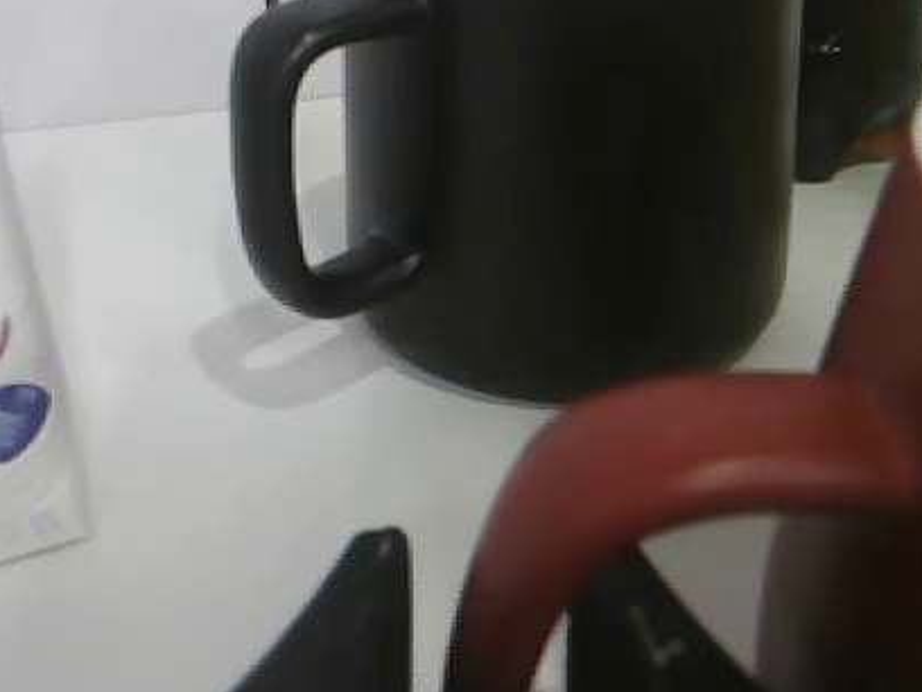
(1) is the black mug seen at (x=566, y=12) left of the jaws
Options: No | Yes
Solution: No
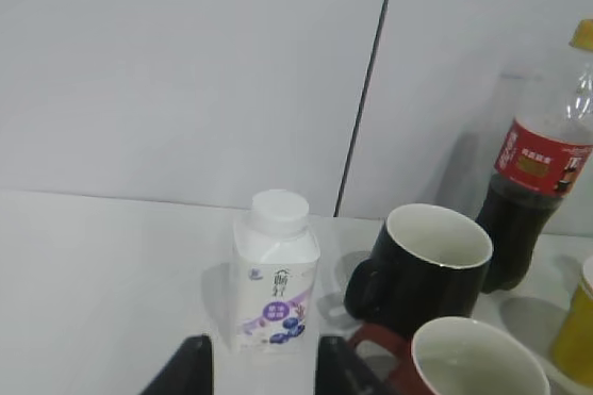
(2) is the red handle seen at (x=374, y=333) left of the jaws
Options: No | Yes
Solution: No
